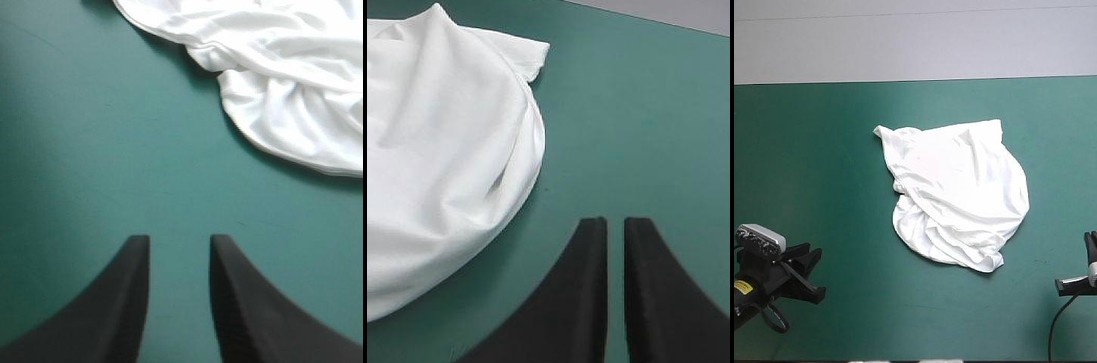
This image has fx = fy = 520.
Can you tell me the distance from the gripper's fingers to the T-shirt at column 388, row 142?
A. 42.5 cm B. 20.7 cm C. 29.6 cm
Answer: C
